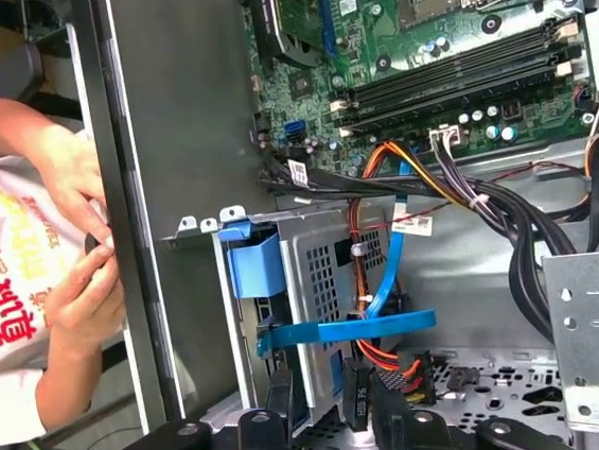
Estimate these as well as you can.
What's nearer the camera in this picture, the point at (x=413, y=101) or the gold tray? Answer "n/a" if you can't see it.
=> n/a
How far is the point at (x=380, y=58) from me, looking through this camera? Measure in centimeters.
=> ~30.9 centimetres
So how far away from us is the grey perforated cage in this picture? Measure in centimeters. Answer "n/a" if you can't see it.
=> ~24.6 centimetres
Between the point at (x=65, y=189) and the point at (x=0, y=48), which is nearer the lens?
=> the point at (x=65, y=189)
